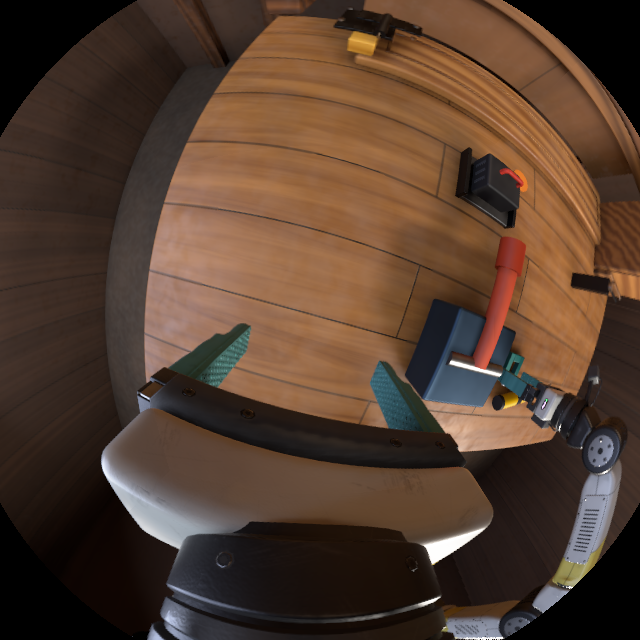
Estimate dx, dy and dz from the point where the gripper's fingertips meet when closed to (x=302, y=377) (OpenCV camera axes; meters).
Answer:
(-0.022, 0.062, 0.165)

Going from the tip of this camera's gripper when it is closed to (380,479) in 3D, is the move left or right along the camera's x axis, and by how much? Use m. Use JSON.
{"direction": "right", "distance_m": 0.022}

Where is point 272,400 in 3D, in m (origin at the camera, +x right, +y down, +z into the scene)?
(-0.082, 0.138, 0.358)

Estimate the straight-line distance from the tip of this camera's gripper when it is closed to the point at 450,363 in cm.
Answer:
19.2

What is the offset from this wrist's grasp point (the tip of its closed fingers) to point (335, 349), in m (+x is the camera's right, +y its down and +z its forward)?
(0.030, 0.015, 0.155)

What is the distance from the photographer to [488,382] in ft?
0.893

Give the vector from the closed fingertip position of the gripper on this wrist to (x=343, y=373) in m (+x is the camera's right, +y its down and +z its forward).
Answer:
(0.044, 0.055, 0.165)

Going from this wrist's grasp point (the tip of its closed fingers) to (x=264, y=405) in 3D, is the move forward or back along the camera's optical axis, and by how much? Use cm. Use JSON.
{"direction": "back", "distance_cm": 11.4}

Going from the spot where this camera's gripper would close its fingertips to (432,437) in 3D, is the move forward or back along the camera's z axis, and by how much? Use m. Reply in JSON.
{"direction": "back", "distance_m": 0.111}

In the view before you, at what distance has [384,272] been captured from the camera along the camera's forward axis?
312 millimetres

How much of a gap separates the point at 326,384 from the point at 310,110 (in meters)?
0.459

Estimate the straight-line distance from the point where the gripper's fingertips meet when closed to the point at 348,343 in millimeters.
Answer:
161

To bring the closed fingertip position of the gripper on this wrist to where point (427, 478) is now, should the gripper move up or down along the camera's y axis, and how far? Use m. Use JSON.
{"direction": "down", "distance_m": 0.016}

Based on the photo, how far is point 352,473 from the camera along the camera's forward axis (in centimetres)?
4.8

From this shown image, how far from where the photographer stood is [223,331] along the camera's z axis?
0.329 m

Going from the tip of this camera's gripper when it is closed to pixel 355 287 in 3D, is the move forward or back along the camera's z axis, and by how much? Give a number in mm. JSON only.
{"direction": "forward", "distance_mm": 134}

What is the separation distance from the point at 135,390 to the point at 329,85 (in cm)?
189.2

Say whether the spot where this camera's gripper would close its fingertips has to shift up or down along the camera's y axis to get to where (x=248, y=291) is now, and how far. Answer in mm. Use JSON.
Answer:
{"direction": "up", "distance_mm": 73}

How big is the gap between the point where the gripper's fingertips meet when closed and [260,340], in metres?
0.173

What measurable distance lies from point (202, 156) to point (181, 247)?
16.0 centimetres
